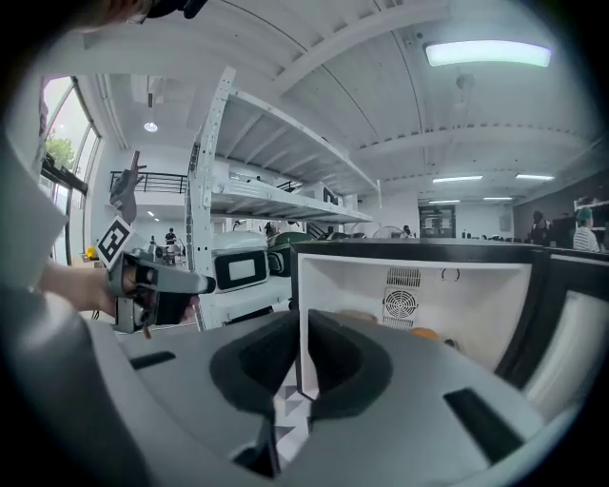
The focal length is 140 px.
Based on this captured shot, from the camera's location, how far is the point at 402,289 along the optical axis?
1.079 feet

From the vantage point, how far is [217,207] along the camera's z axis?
0.803 meters

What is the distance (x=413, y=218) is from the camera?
4.006 m

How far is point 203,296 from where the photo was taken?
0.370m

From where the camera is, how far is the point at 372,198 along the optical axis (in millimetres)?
4502

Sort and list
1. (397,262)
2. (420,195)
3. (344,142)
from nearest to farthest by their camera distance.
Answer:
(397,262)
(344,142)
(420,195)

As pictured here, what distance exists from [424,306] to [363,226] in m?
2.031

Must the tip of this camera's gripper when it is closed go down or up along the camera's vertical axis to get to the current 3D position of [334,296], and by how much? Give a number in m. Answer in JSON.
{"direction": "down", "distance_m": 0.104}

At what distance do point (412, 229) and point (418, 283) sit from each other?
500.5 cm

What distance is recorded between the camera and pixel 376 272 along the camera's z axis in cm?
37.9

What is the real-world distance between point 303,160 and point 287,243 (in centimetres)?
69.4

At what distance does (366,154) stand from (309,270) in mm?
2840

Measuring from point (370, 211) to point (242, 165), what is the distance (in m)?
4.511

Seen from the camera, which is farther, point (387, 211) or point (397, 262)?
point (387, 211)

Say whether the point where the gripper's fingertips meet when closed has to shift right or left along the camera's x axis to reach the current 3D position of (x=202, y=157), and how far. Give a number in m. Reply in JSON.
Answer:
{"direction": "left", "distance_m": 0.306}

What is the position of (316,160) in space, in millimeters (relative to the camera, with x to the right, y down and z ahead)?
(98, -631, 1025)

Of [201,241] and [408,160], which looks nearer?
[201,241]

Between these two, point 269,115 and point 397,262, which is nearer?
point 397,262

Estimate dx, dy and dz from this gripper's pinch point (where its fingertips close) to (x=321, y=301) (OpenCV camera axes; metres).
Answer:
(0.050, 0.094, 0.232)

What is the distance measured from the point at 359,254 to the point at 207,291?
0.708 feet

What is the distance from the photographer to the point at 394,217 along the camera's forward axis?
14.264ft

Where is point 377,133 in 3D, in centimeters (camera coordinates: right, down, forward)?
(118.1, -173.6, 184.0)

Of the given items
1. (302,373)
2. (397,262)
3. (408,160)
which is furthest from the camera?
(408,160)

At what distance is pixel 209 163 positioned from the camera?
1.215ft

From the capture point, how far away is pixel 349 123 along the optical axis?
1688 mm

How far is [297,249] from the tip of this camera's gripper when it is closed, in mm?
187

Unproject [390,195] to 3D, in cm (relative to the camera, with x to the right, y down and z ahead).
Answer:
(297.4, -158.0, 436.6)
